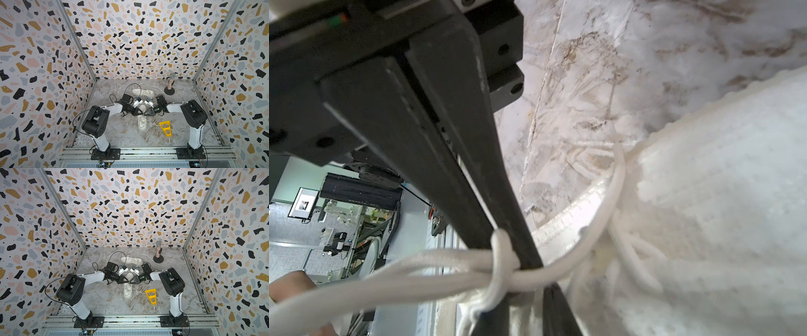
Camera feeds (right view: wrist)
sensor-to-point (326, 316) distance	6.1 cm.
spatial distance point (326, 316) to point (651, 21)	20.7 cm.
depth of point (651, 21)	16.7 cm.
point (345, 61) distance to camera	5.9 cm.
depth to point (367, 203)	74.0 cm.
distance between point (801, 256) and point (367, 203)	88.8 cm.
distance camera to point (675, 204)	9.2 cm.
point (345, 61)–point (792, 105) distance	12.4 cm.
